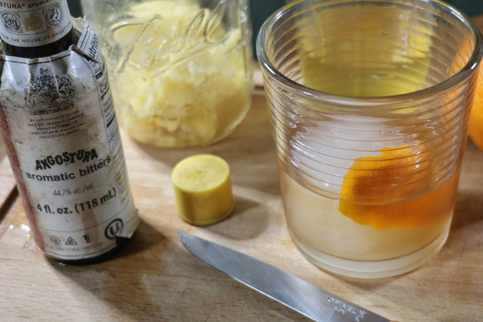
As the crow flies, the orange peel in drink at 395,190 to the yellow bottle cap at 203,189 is 9.1 cm.
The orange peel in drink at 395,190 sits 36.6 cm from the camera.
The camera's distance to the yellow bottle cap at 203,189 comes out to 41.3 cm.
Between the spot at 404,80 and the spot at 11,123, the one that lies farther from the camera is the spot at 404,80.
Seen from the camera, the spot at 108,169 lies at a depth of 37.9 cm.
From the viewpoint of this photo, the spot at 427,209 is 37.8 cm away.
